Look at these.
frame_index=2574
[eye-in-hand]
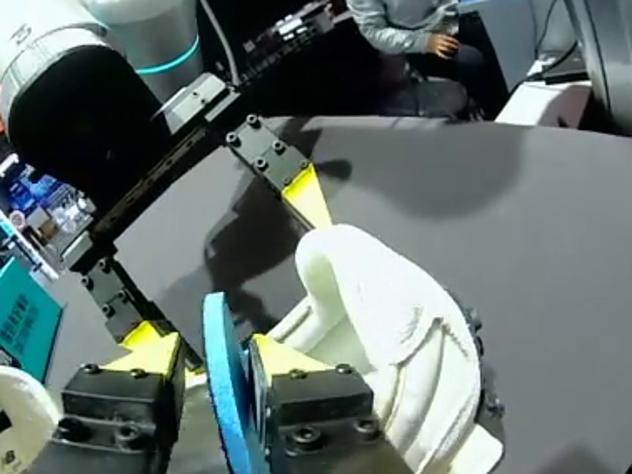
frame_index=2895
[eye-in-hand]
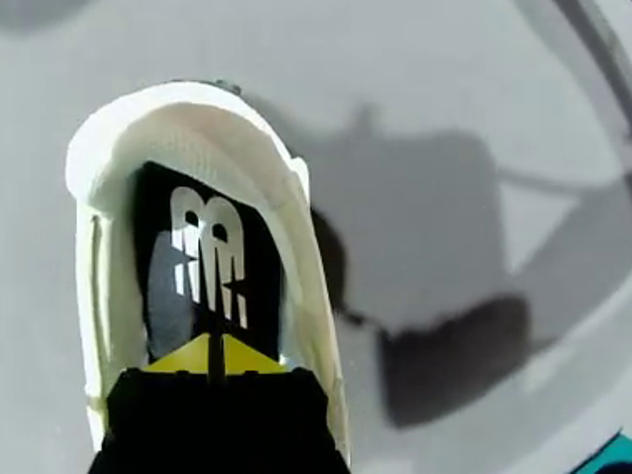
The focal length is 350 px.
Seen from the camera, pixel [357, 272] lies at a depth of 0.194 m.
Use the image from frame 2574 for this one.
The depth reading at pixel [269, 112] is 2.294 m.
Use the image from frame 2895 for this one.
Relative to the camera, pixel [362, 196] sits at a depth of 0.191 m.
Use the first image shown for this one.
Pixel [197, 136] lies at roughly 0.170 m from the camera.
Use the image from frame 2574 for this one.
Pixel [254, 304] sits 0.305 m from the camera.
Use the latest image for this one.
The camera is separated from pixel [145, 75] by 0.161 m.
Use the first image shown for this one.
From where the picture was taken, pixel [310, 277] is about 0.114 m away.
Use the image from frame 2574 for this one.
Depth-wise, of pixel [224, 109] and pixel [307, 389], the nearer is pixel [307, 389].
